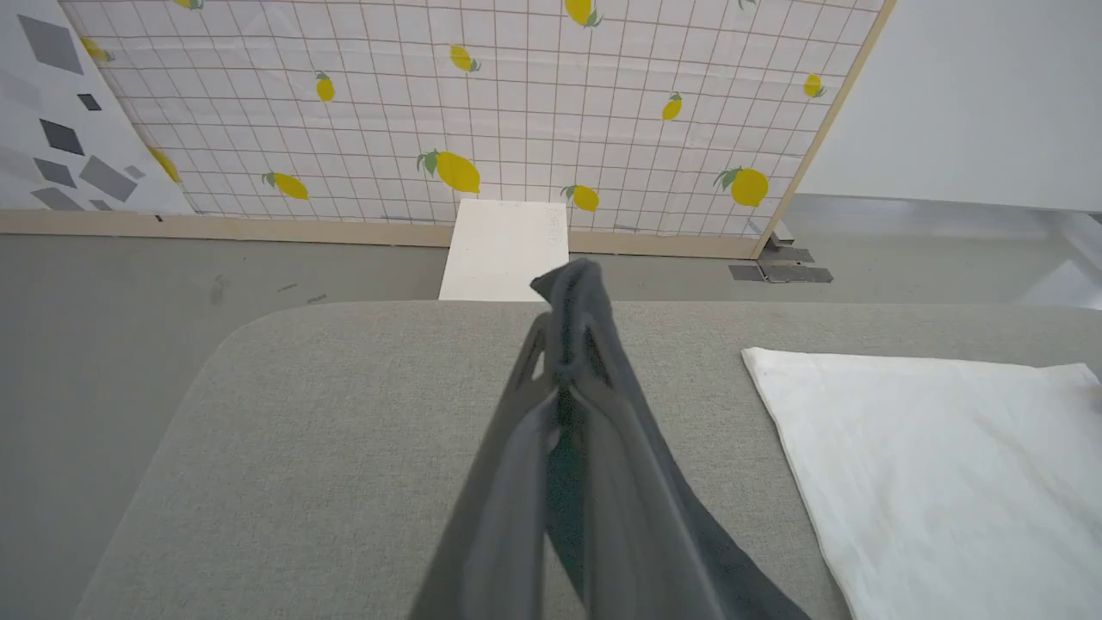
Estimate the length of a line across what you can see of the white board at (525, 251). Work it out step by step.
Real size ≈ 21.9 cm
Opposite edges: (450, 248), (568, 254)
Apparent size = √((568 - 450)² + (254 - 248)²) = 118 px
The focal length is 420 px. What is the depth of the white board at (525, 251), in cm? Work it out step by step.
Depth = focal length · real size / apparent size = 420 · 21.9 / 118 = 77.9 cm
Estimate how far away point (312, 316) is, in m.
0.413
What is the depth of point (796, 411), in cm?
34.7
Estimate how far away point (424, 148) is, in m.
0.800
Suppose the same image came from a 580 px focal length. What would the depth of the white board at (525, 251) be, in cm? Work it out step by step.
Depth = focal length · real size / apparent size = 580 · 21.9 / 118 = 107.6 cm
